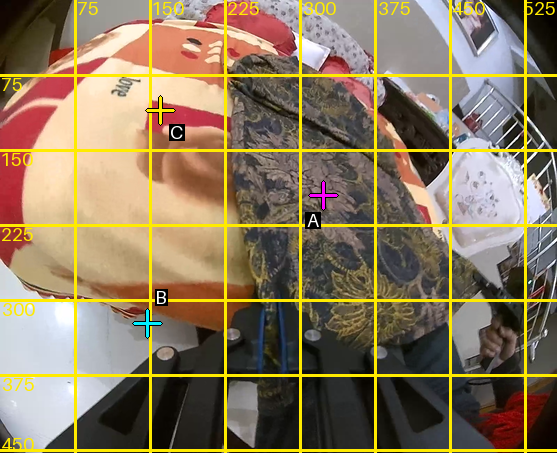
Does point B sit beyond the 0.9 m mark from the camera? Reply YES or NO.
NO.
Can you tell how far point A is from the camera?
0.198 m.
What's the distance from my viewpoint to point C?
0.151 m.
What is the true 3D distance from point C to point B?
0.548 m.
